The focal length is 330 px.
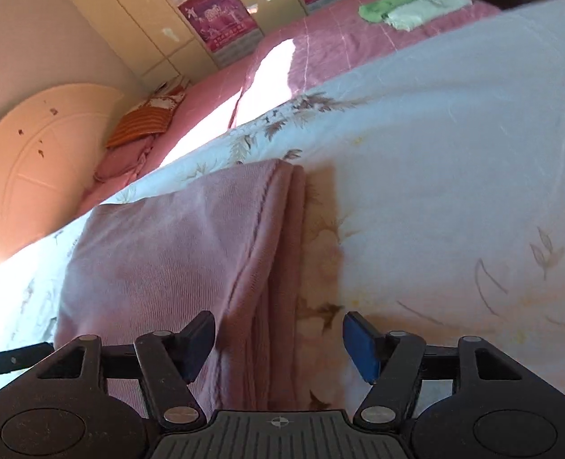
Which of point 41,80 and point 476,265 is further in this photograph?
point 41,80

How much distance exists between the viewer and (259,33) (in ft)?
6.676

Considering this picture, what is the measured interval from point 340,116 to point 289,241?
12.8 cm

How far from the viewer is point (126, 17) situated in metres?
1.844

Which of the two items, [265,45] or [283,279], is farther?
[265,45]

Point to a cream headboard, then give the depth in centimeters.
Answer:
(33, 179), 123.5 centimeters

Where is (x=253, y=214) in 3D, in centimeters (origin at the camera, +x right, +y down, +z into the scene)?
(-1.8, -0.9, 20.5)

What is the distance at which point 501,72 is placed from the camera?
0.645ft

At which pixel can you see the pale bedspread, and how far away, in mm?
[460,152], 181 mm

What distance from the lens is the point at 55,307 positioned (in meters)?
0.366

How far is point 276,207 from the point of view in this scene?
0.671 feet

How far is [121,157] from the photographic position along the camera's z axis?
154.3 centimetres

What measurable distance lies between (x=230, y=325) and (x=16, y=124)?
1721 mm

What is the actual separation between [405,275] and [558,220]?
0.087 m

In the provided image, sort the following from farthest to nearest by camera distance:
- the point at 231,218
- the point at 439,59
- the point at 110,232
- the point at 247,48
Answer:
the point at 247,48 > the point at 110,232 > the point at 439,59 > the point at 231,218

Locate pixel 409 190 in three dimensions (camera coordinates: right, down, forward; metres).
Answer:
(0.075, -0.023, 0.186)

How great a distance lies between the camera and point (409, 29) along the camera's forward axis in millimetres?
842

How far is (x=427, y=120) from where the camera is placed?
0.694ft

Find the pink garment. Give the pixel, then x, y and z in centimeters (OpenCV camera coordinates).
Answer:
[173, 251], at (-7.7, 1.5, 22.7)

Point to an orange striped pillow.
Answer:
[146,125]

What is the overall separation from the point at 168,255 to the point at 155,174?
0.717ft
